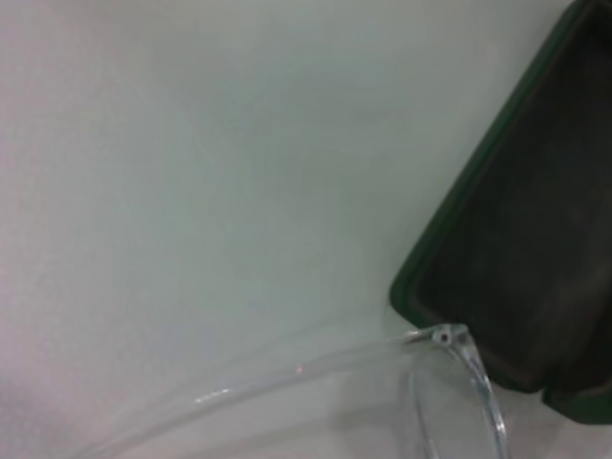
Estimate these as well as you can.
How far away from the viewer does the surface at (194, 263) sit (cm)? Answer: About 21.0 centimeters from the camera.
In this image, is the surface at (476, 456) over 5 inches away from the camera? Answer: Yes
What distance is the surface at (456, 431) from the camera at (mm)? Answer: Looks like 227 millimeters.
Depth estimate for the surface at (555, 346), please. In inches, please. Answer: Around 9.3 inches.
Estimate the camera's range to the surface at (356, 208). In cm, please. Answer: The surface at (356, 208) sits about 22.7 centimeters away.
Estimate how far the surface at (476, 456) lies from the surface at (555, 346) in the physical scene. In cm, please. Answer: The distance is about 5.0 centimeters.
